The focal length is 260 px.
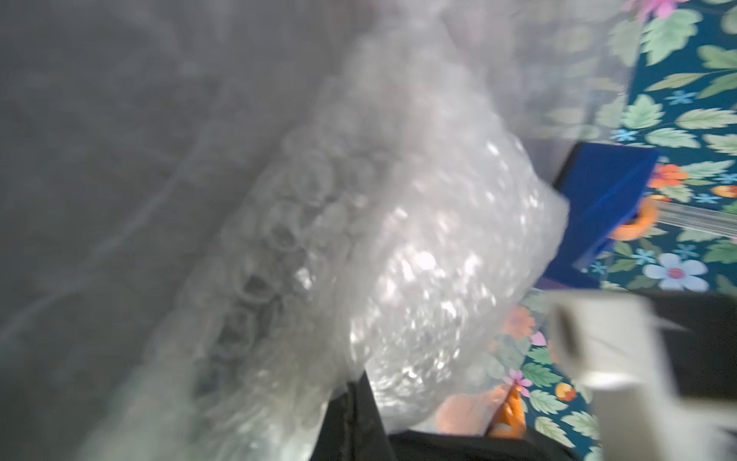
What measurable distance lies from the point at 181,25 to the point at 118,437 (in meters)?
0.09

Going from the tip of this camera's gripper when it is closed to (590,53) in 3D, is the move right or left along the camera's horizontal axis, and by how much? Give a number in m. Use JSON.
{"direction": "right", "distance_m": 0.201}

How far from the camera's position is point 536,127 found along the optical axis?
7.44 inches

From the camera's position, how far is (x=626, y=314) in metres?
0.09

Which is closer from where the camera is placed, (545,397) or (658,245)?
(658,245)

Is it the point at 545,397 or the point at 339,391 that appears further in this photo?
the point at 545,397

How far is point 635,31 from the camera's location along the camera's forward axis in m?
0.32

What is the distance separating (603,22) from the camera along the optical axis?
0.22m

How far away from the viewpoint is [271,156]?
6.8 cm

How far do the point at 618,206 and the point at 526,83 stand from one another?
0.587ft

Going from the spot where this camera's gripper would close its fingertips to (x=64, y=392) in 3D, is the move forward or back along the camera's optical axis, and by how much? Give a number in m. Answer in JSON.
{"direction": "back", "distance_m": 0.040}

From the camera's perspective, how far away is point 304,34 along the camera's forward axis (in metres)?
0.06

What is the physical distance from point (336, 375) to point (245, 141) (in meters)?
0.07

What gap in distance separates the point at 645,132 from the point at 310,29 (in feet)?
2.25

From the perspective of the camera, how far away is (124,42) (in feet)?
0.15

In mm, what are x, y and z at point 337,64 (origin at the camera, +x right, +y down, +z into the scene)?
(-6, -43, 71)

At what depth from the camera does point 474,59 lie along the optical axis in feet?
0.36

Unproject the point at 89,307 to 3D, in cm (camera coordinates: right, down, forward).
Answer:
(-5.6, 1.5, 5.3)

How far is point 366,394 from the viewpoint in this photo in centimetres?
7.7

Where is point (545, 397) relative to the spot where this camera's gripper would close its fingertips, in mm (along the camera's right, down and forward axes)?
(481, 352, 571)

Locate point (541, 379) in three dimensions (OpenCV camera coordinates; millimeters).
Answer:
(479, 366, 677)

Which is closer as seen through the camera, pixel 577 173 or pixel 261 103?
pixel 261 103

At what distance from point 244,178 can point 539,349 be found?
34.23 inches

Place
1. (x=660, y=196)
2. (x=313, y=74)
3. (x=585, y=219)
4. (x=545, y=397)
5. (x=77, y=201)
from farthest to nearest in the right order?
(x=545, y=397) > (x=660, y=196) > (x=585, y=219) > (x=313, y=74) > (x=77, y=201)

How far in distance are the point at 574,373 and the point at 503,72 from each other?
5.13 inches

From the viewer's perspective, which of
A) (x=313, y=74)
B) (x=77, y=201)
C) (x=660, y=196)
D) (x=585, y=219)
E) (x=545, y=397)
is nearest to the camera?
(x=77, y=201)

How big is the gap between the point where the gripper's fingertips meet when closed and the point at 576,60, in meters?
0.27
